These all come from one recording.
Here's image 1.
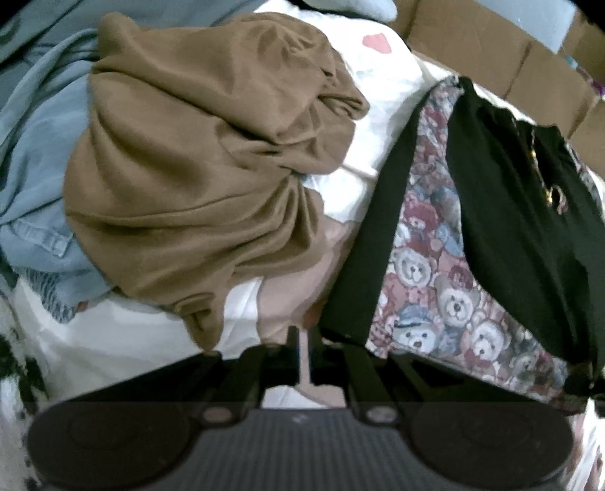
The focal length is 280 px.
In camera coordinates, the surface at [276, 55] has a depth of 20.0 centimetres.
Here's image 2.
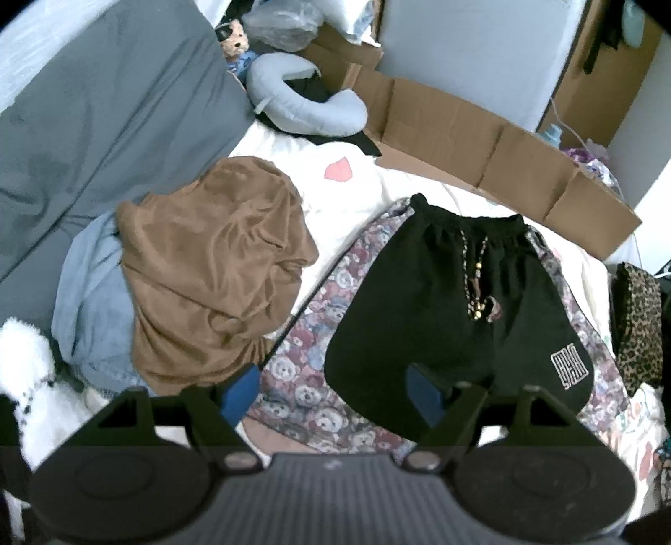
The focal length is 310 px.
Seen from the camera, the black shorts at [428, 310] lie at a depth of 50.9 centimetres.
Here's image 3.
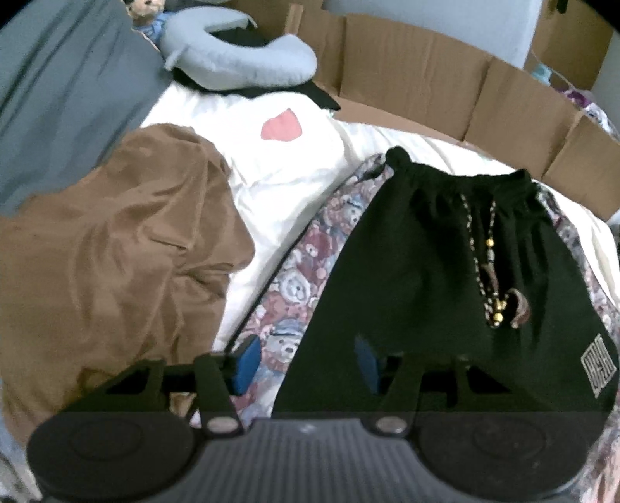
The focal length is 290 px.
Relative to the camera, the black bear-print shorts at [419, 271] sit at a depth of 31.9 centimetres.
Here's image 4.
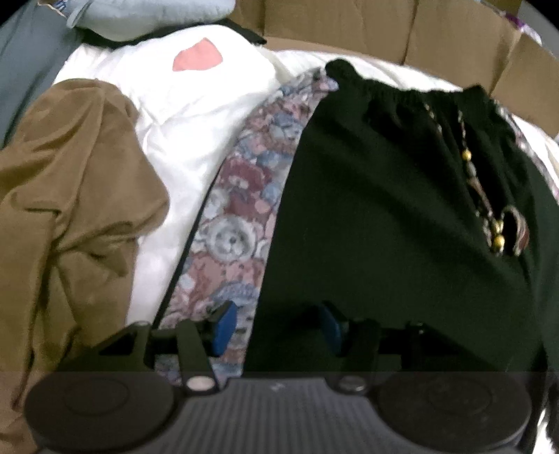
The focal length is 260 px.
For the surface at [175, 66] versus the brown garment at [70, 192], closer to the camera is the brown garment at [70, 192].
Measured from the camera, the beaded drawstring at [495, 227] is 18.5 centimetres away.
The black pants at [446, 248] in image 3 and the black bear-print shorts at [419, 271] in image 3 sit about 5.5 centimetres from each other.
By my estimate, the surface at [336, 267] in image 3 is 32.1 centimetres from the camera.
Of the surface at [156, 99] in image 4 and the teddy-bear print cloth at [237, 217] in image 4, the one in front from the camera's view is the teddy-bear print cloth at [237, 217] in image 4.
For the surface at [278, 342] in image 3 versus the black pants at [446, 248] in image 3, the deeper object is the black pants at [446, 248] in image 3.
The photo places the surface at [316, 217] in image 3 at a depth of 33.0 centimetres.
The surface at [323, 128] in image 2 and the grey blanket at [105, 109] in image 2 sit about 45.5 centimetres from each other.
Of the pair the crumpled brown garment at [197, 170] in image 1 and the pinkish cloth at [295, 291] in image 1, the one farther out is the pinkish cloth.
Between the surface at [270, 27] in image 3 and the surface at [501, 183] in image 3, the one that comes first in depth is the surface at [501, 183] in image 3.
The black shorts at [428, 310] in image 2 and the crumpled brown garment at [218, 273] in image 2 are 34.2 centimetres apart.
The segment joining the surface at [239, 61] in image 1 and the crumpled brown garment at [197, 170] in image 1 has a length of 11.5 centimetres.
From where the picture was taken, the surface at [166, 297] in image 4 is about 16.4 centimetres away.
